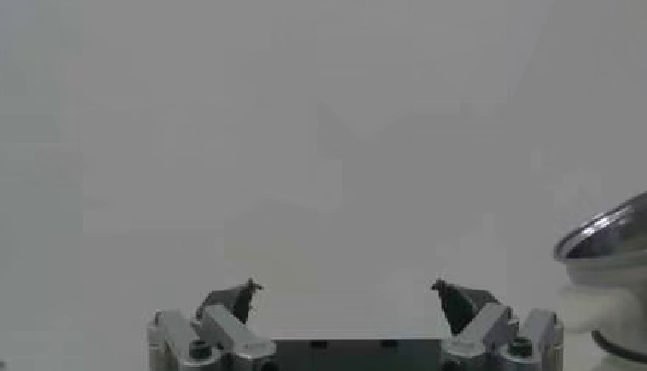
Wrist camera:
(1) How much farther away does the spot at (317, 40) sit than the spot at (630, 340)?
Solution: Looks like 34.6 cm.
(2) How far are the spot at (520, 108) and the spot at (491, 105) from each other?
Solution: My estimate is 4.2 cm.
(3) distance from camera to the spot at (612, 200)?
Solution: It's 65.9 cm away.
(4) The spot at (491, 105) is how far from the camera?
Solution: Estimated at 66.7 cm.
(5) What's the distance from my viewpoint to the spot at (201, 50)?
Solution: Around 65.6 cm.
